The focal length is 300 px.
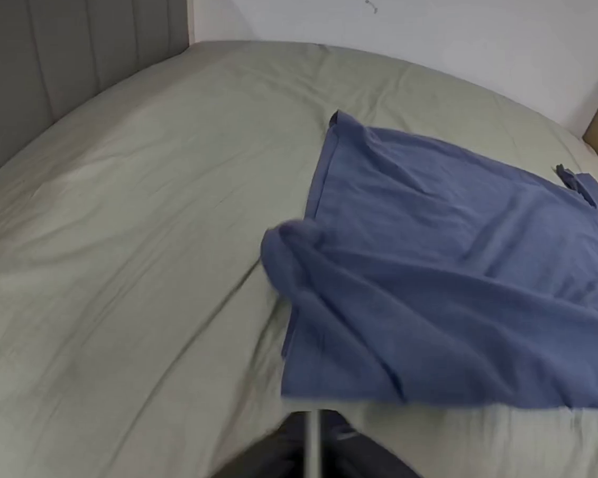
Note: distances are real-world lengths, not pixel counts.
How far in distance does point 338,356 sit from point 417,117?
1.455 ft

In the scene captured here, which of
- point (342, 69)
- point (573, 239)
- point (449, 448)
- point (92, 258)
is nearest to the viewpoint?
point (449, 448)

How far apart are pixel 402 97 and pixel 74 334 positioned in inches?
24.12

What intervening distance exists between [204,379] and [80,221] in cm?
20.7

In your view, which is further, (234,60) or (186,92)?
(234,60)

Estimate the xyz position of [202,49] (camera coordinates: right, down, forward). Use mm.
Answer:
(-289, -578, 779)

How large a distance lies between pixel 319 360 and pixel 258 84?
495 mm

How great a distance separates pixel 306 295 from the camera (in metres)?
0.188

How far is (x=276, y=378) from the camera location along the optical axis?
0.517 ft

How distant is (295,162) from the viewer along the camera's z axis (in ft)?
1.043

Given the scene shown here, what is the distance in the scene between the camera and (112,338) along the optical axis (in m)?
0.167

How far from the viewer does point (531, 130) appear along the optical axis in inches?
23.29

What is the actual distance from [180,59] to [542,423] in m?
0.971

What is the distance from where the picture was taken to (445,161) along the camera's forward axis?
0.361m

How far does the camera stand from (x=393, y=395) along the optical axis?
0.491 ft

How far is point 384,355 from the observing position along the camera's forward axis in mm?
162

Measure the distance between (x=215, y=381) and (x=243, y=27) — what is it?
1088 millimetres

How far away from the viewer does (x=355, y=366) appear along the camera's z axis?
0.159 meters

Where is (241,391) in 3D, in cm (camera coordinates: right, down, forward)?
(-3.3, 8.4, 15.1)

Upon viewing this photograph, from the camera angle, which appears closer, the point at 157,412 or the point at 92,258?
the point at 157,412

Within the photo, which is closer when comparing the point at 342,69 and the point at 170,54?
the point at 342,69

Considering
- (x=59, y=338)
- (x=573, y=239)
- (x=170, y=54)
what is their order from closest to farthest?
(x=59, y=338) → (x=573, y=239) → (x=170, y=54)

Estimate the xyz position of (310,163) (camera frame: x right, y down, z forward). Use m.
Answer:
(0.011, -0.082, 0.318)
